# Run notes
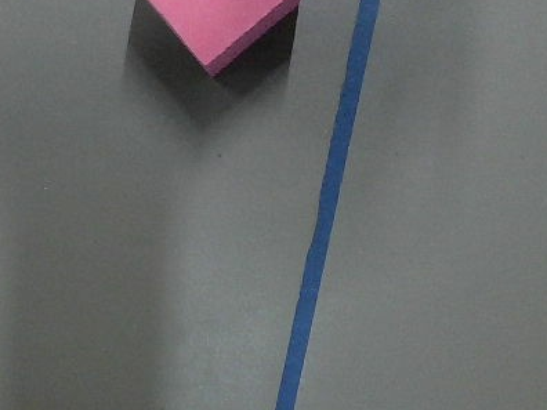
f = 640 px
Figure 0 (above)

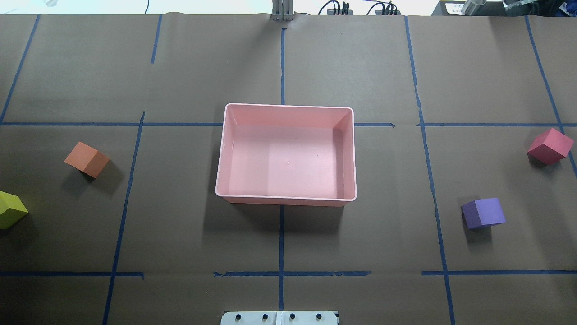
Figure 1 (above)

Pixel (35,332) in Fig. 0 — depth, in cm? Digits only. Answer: 35.0
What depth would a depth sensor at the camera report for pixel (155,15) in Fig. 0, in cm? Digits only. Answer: 32.8
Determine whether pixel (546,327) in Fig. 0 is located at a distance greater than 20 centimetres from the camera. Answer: yes
